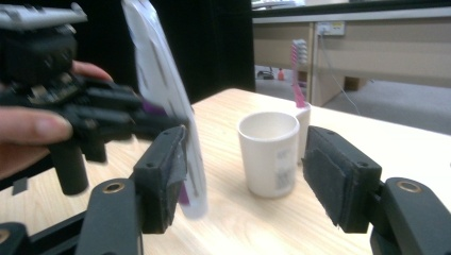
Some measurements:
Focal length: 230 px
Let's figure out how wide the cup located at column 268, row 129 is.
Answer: 6.7 cm
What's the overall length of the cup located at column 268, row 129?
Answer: 11.3 cm
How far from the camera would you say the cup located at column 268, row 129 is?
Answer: 32.7 cm
